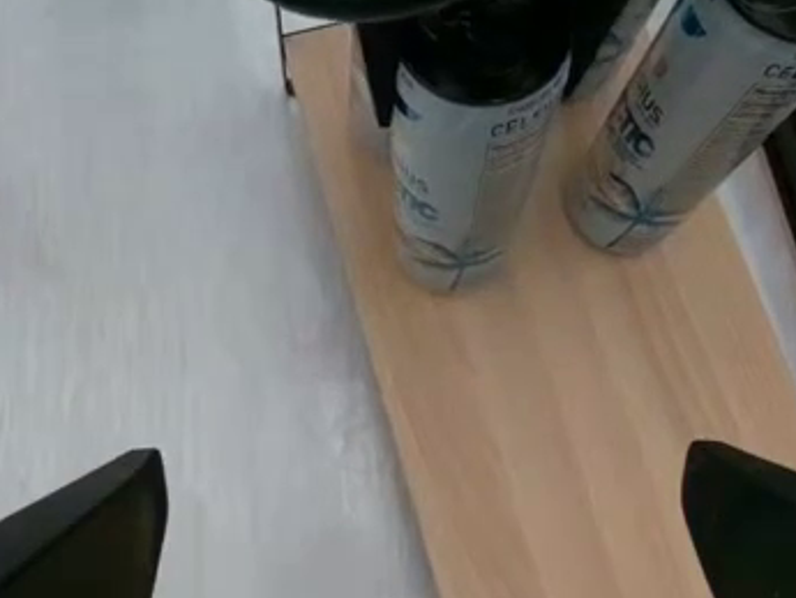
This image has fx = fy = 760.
**Question:** Sweeping the silver can near x=774, y=12 away from the label near x=464, y=148 means moving it which way in the image, right or left?
**Answer:** right

**Question:** In the camera's image, would moving the silver can near x=774, y=12 straight to the right head it toward the label near x=464, y=148?
**Answer:** no

